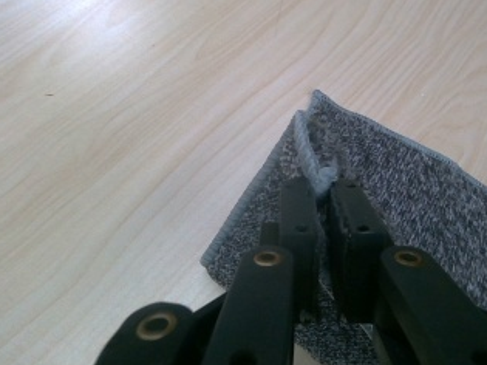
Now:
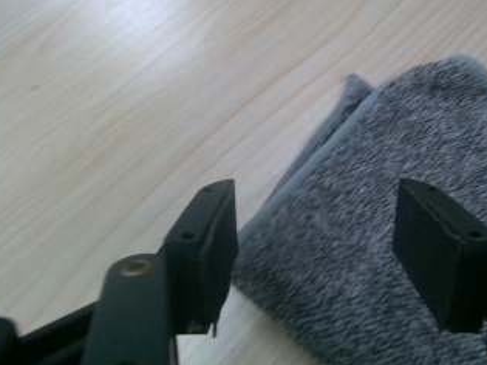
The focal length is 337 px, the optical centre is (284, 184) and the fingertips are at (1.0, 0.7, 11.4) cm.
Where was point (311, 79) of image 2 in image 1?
[284, 92]
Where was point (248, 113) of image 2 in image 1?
[235, 119]
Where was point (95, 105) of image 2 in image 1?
[106, 111]
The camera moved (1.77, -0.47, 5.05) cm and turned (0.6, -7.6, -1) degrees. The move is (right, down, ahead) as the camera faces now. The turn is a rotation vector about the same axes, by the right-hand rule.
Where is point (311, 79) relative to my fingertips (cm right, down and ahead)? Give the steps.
Match in image 1: (284, 92)
Lens distortion: small
With the camera's turn undone = (284, 92) rotated by (-0.6, 7.6, 1) degrees = (330, 95)
Disparity in x = 330 - 311 = 19 px
Pixels from centre = 330 - 284 = 46 px
Depth = (focal length * move right - pixels from centre * move ahead) / disparity = (337 * 1.77 - 46 * 5.05) / 19 = (596.49 - 232.3) / 19 = 364.19 / 19 = 19.2 cm
Right of the camera = (x - centre x) * depth / focal length = (311 - 284) * 19.2 / 337 = 1.5 cm
Down from the camera = (y - centre y) * depth / focal length = (79 - 184) * 19.2 / 337 = -6.0 cm
From the fingertips = (right, down, depth) - fingertips = (1.5, -6.0, 19.2) - (1.0, 0.7, 11.4) = (0.5, -6.7, 7.8) cm
Between the fingers? no
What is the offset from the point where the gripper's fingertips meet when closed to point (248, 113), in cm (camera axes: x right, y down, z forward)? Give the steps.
Match in image 1: (235, 119)
Lens distortion: small
With the camera's turn undone = (235, 119) rotated by (-0.6, 7.6, 1) degrees = (281, 123)
Disparity in x = 281 - 248 = 33 px
Pixels from centre = 281 - 284 = -3 px
Depth = (focal length * move right - pixels from centre * move ahead) / disparity = (337 * 1.77 - (-3) * 5.05) / 33 = (596.49 - (-15.15)) / 33 = 611.64 / 33 = 18.5 cm
Right of the camera = (x - centre x) * depth / focal length = (248 - 284) * 18.5 / 337 = -2.0 cm
Down from the camera = (y - centre y) * depth / focal length = (113 - 184) * 18.5 / 337 = -3.9 cm
From the fingertips = (right, down, depth) - fingertips = (-2.0, -3.9, 18.5) - (1.0, 0.7, 11.4) = (-3.0, -4.6, 7.1) cm
Between the fingers? no
